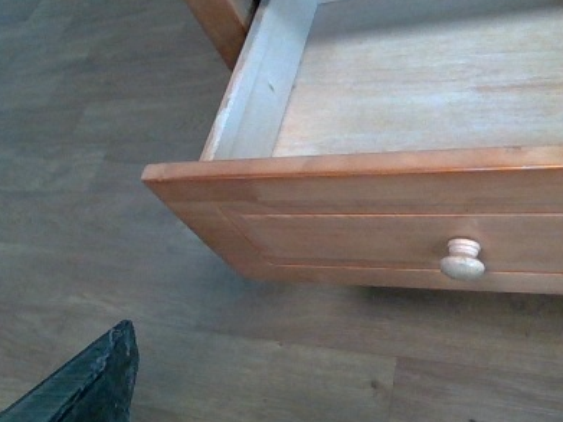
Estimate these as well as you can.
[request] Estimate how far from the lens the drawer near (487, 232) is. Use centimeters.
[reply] roughly 30.8 cm
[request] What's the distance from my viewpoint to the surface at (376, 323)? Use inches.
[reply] roughly 26.7 in
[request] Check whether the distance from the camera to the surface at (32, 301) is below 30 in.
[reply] nope
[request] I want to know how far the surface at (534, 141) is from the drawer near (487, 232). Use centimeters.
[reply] roughly 10.8 cm
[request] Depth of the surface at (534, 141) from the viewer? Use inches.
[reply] roughly 14.9 in
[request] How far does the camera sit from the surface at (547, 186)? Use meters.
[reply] roughly 0.261 m
